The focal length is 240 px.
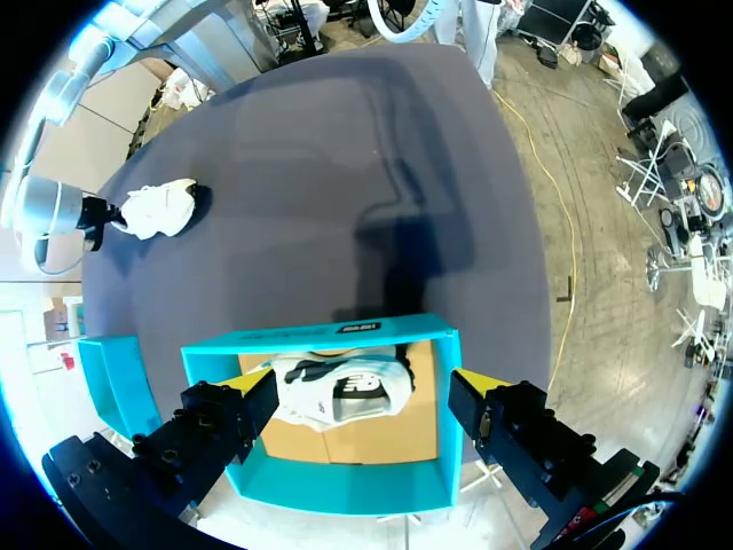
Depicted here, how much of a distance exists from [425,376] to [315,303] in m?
0.219

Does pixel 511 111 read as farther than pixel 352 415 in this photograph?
Yes

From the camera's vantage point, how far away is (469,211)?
370 mm

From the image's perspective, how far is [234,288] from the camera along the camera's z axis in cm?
41.0

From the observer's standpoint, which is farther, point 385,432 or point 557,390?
point 557,390

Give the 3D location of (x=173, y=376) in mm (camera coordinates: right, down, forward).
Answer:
(-479, 240, 431)

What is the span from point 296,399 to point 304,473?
0.729ft

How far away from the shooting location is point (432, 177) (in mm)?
377

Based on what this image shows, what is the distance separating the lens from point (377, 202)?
0.386 metres

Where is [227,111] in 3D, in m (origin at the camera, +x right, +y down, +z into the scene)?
(-0.346, -0.425, 0.426)

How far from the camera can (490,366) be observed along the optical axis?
36.1 centimetres

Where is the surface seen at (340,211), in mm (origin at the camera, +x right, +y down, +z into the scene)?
(-40, -115, 392)

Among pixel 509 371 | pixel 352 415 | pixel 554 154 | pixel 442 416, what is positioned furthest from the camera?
pixel 554 154

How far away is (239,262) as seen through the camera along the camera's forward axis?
1.344ft

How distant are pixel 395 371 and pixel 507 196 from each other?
35.2 cm

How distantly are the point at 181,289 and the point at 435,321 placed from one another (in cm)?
51.6

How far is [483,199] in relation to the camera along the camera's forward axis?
0.367m

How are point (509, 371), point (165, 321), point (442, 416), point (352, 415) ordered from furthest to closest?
point (165, 321)
point (509, 371)
point (442, 416)
point (352, 415)

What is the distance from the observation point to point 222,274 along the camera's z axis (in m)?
0.414

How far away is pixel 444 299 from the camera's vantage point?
372 mm

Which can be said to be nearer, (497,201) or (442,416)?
(442,416)

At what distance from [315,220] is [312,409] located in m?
0.293

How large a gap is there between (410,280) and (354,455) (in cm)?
34.7
